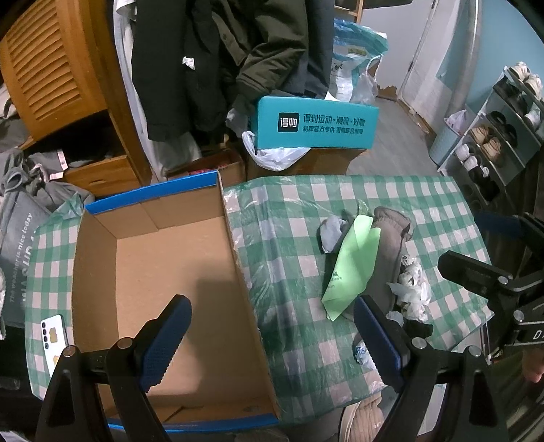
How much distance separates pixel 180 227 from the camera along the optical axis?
1.185 ft

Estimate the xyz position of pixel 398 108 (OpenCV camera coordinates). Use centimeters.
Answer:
(105.6, -96.4, 147.8)

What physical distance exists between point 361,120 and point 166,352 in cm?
64.0

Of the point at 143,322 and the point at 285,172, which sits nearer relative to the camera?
the point at 143,322

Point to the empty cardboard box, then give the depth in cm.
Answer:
(157, 281), 31.2 cm

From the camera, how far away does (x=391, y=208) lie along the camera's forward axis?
1.397 feet

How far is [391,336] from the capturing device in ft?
0.228

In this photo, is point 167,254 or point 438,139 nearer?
point 167,254

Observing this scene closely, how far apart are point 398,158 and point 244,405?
1.316m

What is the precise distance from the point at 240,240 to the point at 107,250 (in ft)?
0.770

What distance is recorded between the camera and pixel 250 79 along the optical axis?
1.398 feet

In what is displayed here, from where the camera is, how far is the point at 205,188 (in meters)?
0.304

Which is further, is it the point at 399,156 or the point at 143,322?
the point at 399,156

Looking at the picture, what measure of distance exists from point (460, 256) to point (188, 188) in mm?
308

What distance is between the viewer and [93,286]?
23.2 centimetres

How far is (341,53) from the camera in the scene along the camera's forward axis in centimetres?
42.5

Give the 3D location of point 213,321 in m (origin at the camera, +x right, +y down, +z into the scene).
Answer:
(-0.085, 0.144, 0.289)

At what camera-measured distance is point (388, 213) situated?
35.6cm
